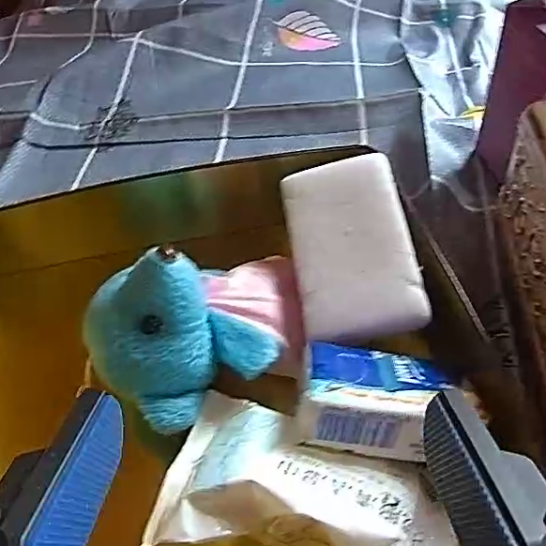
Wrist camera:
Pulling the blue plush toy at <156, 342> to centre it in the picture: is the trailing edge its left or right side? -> left
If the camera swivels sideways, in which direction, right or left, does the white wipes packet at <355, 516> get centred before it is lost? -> right
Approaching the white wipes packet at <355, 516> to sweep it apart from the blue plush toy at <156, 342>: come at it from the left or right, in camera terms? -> left
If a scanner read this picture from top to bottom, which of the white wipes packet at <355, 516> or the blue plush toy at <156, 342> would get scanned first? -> the blue plush toy
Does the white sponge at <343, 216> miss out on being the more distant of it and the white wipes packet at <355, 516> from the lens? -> no
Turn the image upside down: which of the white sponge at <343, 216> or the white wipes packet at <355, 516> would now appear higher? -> the white wipes packet
